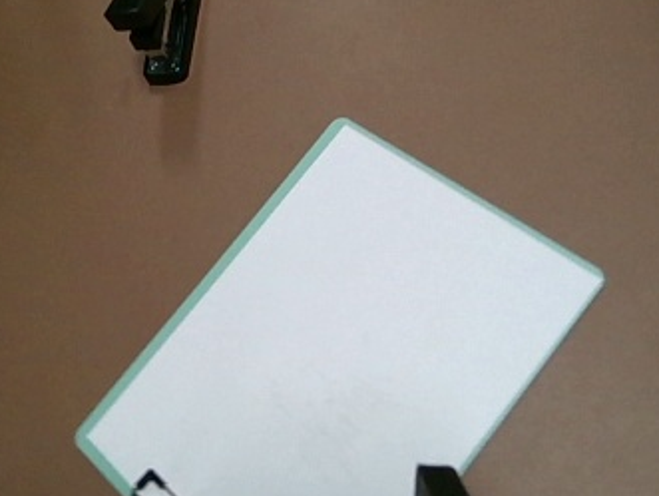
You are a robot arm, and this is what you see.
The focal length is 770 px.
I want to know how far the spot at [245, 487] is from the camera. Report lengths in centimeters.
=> 50.4 cm or so.
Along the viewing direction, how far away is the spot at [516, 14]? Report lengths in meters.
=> The camera is 0.585 m from the spot at [516, 14].
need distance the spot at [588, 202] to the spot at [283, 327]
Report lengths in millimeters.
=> That's roughly 218 mm.
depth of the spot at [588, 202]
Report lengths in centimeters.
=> Somewhere near 52.3 cm.
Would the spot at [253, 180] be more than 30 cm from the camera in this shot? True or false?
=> True
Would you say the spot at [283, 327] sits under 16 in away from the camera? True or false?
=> False
